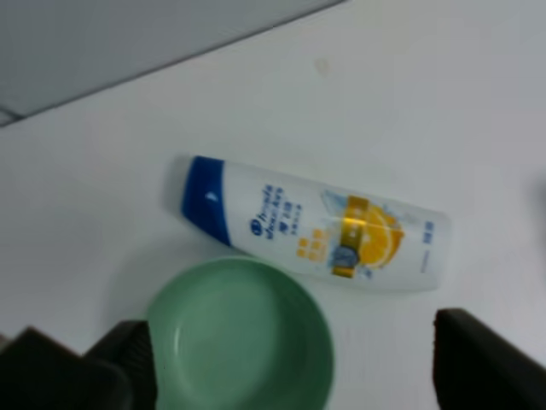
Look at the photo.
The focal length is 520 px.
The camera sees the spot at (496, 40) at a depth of 37.6 cm.
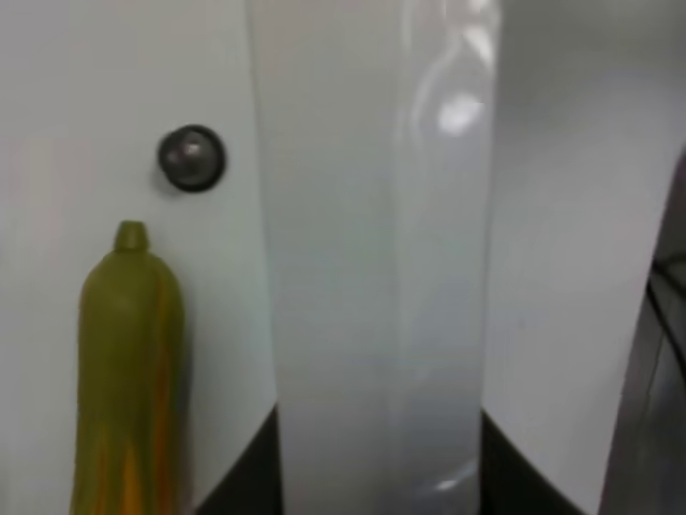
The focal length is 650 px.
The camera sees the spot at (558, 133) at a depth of 31.4 cm.
